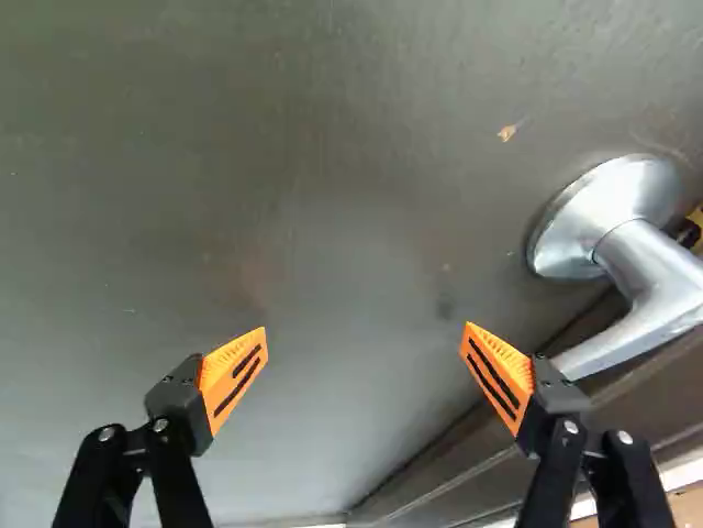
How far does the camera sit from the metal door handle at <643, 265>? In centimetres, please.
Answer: Around 12.4 centimetres
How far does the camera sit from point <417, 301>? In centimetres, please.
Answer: Around 16.9 centimetres
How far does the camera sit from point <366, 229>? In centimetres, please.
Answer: Around 13.1 centimetres
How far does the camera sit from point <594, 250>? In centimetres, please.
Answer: Around 14.8 centimetres
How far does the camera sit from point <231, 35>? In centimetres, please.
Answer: Around 8.1 centimetres
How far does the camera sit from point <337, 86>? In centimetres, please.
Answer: Around 9.2 centimetres
